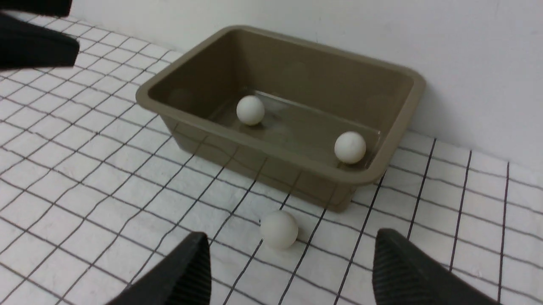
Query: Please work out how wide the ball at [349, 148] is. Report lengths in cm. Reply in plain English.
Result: Somewhere near 4.0 cm.
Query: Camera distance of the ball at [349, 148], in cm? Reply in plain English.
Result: Looks like 47.9 cm.
